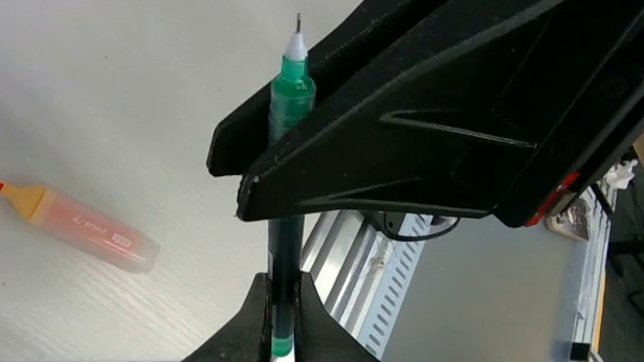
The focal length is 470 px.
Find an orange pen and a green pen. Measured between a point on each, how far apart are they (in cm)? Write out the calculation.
Orange pen: at (75, 223), depth ≈ 28.0 cm
Green pen: at (293, 88), depth ≈ 9.7 cm
Gap across the image ≈ 13.2 cm
Depth gap = 28.0 − 9.7 = 18.3 cm
Straight-line distance = √(gap across the image² + depth gap²) = √(13.2² + 18.3²) = 22.6 cm
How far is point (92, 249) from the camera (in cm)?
29.0
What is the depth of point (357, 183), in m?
0.118
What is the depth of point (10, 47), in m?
0.279
